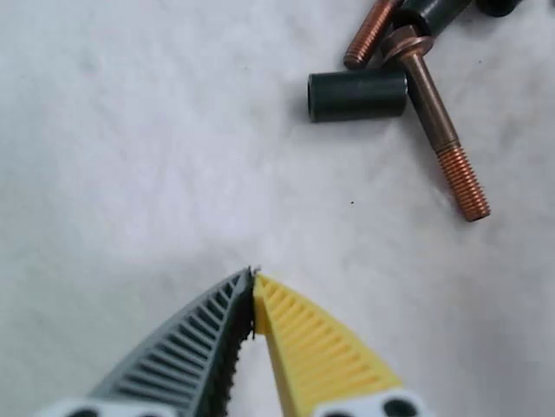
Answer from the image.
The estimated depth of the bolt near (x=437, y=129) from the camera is 6 inches.
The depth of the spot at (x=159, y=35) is 6 inches.
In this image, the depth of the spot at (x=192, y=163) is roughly 6 inches.
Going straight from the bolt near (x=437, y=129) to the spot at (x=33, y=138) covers 6 inches.
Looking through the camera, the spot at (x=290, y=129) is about 6 inches away.
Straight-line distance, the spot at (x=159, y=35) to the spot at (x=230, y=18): 1 inch.
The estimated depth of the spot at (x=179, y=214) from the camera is 6 inches.
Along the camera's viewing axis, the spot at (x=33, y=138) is 6 inches out.
